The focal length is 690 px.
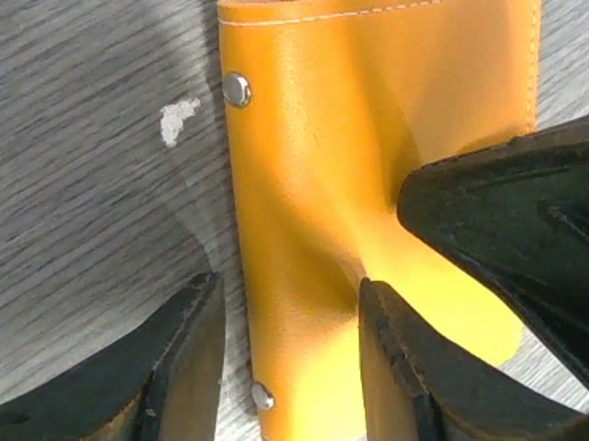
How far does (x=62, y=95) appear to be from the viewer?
12.2 centimetres

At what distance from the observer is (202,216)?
14.5 cm

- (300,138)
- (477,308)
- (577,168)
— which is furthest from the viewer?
(477,308)

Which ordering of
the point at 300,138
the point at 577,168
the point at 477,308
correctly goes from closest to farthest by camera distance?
the point at 577,168 < the point at 300,138 < the point at 477,308

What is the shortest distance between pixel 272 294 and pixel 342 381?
0.031 metres

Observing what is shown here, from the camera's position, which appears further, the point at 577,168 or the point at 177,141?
the point at 177,141

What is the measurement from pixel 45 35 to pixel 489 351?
0.132 metres

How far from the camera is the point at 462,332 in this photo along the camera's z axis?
17.3cm

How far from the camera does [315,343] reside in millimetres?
152

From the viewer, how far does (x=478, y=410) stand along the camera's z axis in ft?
0.254

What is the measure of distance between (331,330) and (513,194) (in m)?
0.053

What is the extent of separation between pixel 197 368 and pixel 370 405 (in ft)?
0.105

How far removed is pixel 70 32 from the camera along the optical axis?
11.9 cm

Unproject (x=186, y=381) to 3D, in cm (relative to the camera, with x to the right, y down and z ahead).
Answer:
(-1.6, 2.3, 10.0)

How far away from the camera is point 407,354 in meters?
0.098

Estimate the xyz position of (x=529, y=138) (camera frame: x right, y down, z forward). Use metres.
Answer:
(0.044, -0.015, 0.127)

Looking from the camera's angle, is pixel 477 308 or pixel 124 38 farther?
pixel 477 308

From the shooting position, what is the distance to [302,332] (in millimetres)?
150

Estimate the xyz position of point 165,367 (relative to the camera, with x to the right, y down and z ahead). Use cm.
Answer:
(-1.8, 2.0, 9.4)

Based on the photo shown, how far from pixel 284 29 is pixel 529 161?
0.049 metres

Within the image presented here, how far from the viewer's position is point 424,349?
100mm

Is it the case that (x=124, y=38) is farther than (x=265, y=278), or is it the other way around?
(x=265, y=278)
